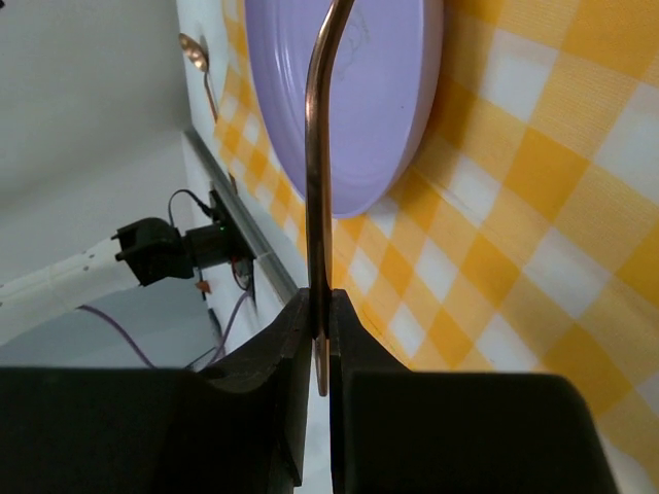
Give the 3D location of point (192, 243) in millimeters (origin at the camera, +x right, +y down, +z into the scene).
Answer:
(-207, -1, 570)

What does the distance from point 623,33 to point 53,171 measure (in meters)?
0.84

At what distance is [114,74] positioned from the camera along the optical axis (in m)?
0.66

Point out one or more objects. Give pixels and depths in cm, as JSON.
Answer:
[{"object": "plate", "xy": [371, 93], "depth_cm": 21.8}, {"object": "fork", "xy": [321, 196], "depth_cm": 12.6}]

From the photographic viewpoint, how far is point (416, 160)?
7.95 inches

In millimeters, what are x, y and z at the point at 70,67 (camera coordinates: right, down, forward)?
(-422, -278, 628)

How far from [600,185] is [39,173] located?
840 mm

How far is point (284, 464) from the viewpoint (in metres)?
0.07

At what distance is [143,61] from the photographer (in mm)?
670

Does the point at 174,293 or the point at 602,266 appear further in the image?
the point at 174,293

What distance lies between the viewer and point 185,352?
1131mm

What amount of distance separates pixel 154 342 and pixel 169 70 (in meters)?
0.69

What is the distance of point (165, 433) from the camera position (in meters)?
0.03

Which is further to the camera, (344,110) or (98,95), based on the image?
(98,95)

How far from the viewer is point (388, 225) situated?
238 millimetres

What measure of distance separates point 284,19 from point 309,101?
0.20 m

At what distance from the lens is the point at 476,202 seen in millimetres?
174

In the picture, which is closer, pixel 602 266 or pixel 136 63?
pixel 602 266
